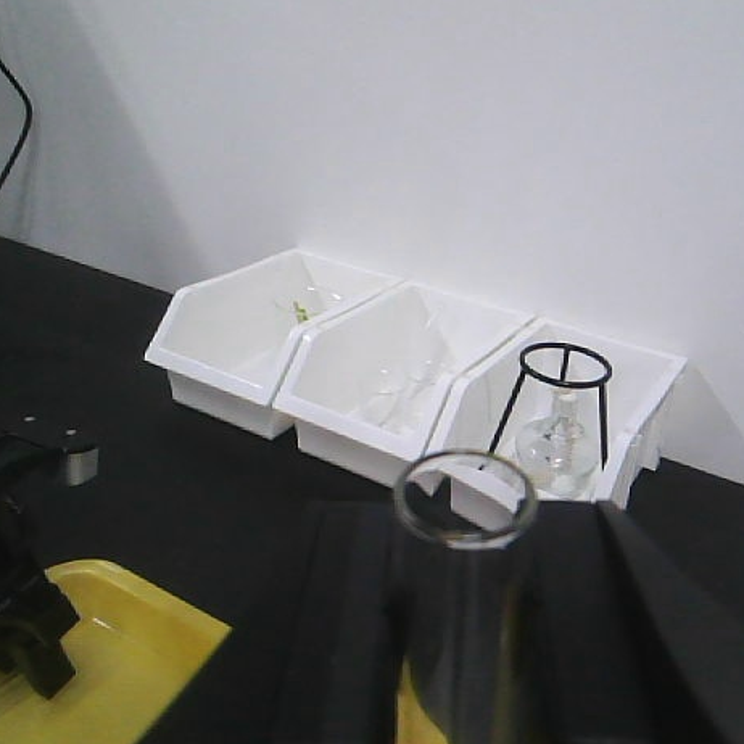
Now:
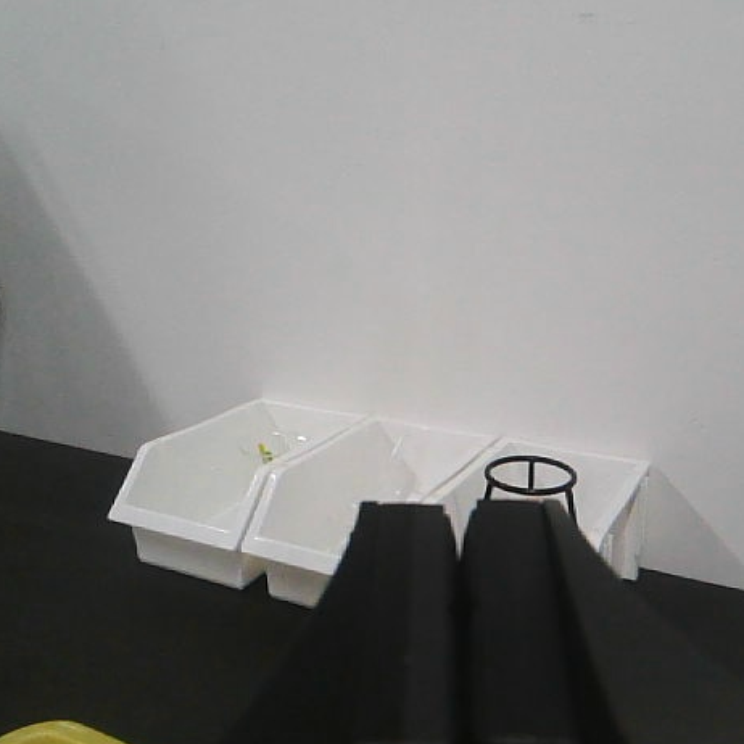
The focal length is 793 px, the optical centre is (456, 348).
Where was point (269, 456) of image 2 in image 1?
[304, 315]
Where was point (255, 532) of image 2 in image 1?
[286, 391]
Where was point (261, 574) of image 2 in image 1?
[291, 427]
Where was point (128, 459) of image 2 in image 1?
[164, 294]
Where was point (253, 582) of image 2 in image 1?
[283, 433]
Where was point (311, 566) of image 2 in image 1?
[338, 429]
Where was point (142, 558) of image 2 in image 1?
[176, 399]
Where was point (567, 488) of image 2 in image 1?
[601, 383]
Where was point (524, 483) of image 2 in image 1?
[557, 373]
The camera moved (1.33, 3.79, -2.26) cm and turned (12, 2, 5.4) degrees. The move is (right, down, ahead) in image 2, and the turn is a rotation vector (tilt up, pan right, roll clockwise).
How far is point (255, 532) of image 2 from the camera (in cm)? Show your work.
Match in image 1: (286, 391)
Lens distortion: small
With the camera's turn undone = (286, 391) rotated by (-12, -2, -5.4) degrees = (263, 581)
Parallax in y = 581 − 532 = 49 px
Pixels from centre = 581 − 348 = 233 px
Depth = (focal length × move down − pixels from centre × move ahead) / parallax = (793 × 3.79 − 233 × (-2.26)) / 49 = (3005.47 − (-526.58)) / 49 = 3532.05 / 49 = 72.1 cm
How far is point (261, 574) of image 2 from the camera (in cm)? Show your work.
Match in image 1: (291, 427)
Lens distortion: small
With the camera's turn undone = (291, 427) rotated by (-12, -2, -5.4) degrees = (270, 620)
Parallax in y = 620 − 574 = 46 px
Pixels from centre = 620 − 348 = 272 px
Depth = (focal length × move down − pixels from centre × move ahead) / parallax = (793 × 3.79 − 272 × (-2.26)) / 46 = (3005.47 − (-614.72)) / 46 = 3620.19 / 46 = 78.7 cm
